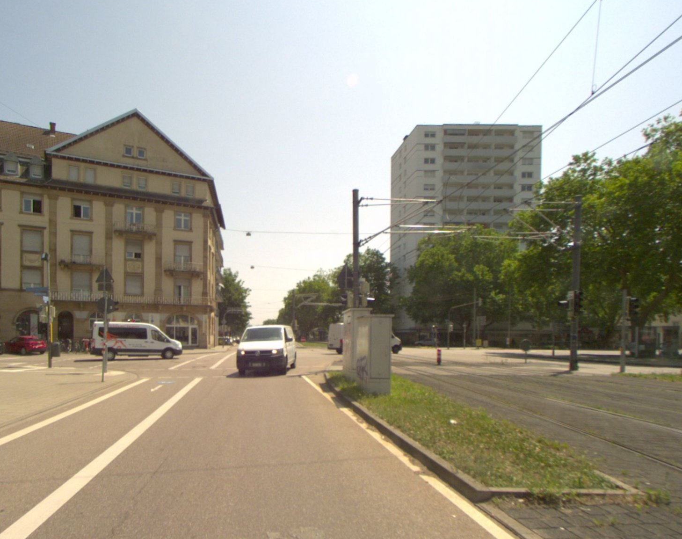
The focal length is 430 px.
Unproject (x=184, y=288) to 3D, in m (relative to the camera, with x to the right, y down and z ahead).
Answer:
(-16.85, 1.88, 43.33)

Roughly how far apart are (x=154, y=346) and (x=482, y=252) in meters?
67.6

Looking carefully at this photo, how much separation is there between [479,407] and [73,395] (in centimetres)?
1050

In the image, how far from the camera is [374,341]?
31.4ft

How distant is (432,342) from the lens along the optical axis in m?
74.4

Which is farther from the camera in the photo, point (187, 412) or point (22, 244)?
point (22, 244)

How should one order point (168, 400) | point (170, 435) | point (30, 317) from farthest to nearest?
point (30, 317) > point (168, 400) > point (170, 435)

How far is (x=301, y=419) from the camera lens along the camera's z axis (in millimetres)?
7784

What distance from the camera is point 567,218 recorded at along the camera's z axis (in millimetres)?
42576

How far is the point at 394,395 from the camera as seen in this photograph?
10221mm

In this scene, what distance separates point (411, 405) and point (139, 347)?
21.7m

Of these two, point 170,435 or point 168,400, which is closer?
point 170,435

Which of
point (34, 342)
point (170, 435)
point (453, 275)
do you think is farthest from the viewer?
point (453, 275)

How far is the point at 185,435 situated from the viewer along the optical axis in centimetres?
658

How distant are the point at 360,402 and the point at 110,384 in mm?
9130

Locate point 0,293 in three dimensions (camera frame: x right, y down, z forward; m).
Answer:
(-30.36, 1.63, 32.77)

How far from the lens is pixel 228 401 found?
397 inches

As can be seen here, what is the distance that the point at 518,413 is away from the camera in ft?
29.0

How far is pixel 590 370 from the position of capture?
21.2 metres

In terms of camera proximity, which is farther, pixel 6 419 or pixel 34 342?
pixel 34 342

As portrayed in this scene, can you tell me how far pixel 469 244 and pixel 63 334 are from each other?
64.0m

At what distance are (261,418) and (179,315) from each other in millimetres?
38025

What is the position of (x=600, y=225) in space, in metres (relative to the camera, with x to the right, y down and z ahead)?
(21.94, -3.28, 44.74)
